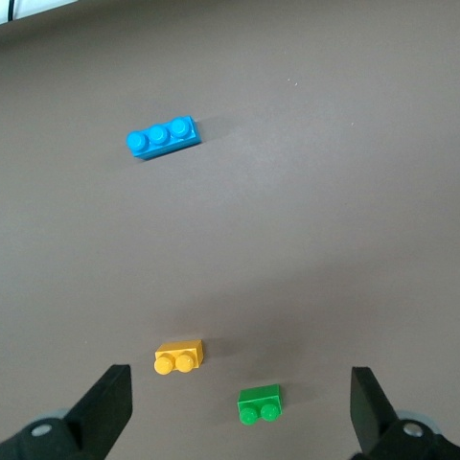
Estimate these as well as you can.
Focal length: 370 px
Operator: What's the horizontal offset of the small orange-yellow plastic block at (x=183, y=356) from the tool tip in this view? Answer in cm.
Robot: left 10.9 centimeters
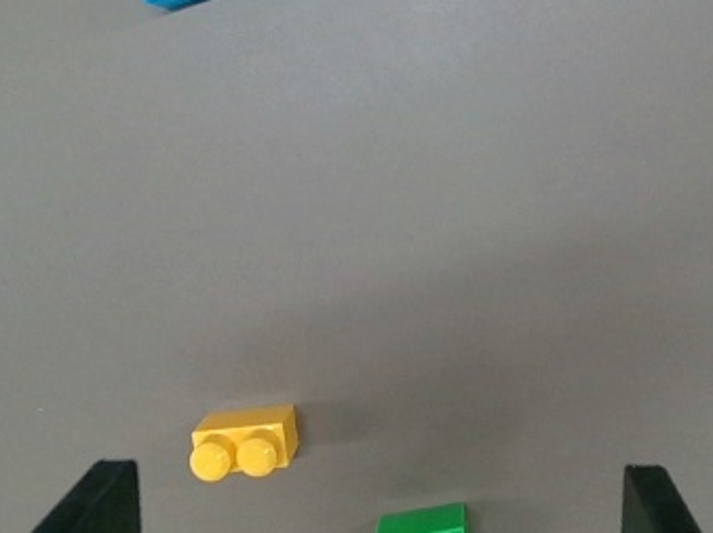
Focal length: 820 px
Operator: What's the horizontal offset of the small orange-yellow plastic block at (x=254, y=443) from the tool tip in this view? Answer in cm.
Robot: left 10.9 centimeters
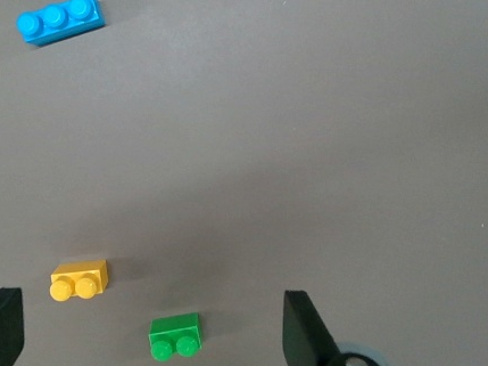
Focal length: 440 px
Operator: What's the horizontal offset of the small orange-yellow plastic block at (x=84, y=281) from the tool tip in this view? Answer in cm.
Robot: left 10.9 centimeters
